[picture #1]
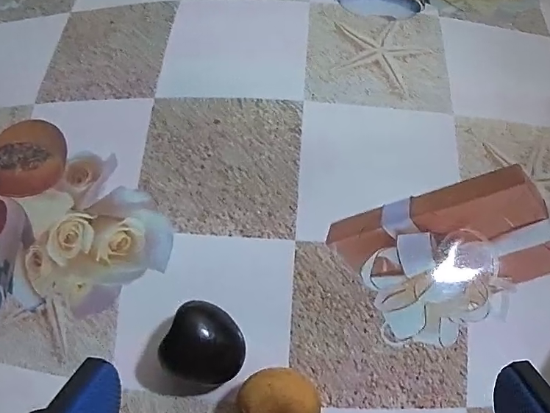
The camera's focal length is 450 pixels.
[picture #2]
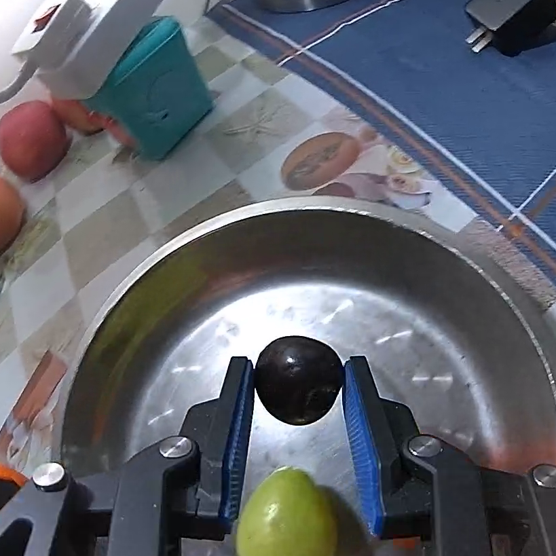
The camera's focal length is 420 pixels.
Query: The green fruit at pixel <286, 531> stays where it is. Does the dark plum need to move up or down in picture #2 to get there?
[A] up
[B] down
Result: [B] down
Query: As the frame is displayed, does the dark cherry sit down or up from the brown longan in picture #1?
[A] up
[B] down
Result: [A] up
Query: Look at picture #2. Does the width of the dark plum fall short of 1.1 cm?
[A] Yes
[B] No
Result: [B] No
